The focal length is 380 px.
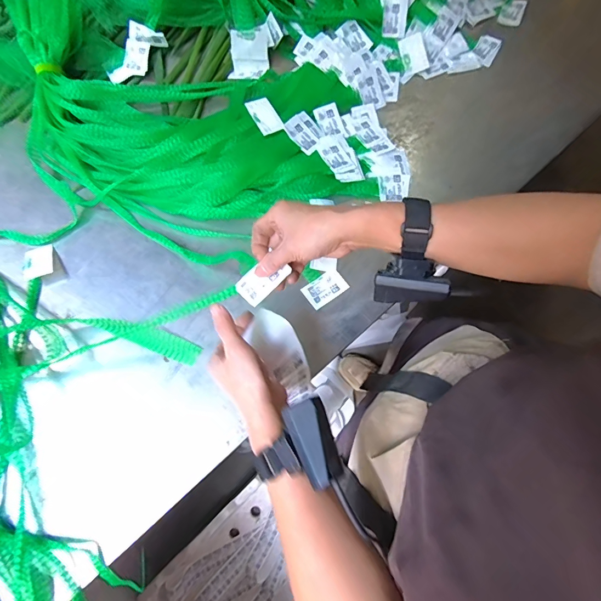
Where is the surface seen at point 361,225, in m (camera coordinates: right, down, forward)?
(0.056, -0.070, 0.354)

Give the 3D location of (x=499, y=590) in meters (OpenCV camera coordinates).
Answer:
(0.098, 0.143, 0.188)

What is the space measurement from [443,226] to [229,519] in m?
1.194

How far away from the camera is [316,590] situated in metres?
0.295

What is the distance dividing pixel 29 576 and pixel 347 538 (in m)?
0.393

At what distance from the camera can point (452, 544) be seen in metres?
0.225

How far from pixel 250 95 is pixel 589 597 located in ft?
2.312

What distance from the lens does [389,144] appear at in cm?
60.9

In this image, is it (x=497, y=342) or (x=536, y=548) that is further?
(x=497, y=342)

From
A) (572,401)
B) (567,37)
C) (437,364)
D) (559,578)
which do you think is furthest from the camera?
(567,37)

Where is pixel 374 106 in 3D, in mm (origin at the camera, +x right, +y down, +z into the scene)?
(122, -321, 632)

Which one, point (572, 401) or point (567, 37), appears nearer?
point (572, 401)

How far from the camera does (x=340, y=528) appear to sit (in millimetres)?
313

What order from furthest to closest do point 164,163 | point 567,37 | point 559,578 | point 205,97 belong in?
point 567,37, point 205,97, point 164,163, point 559,578

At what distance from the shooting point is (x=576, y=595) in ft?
0.527

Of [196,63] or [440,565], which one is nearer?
[440,565]

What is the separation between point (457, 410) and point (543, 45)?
747 mm

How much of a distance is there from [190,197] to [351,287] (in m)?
0.263

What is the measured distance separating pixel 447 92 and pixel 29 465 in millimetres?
835

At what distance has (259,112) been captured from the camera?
0.578m

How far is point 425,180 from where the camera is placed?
60.4cm

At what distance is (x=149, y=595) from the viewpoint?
3.377 feet

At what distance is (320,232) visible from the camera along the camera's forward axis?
366 millimetres
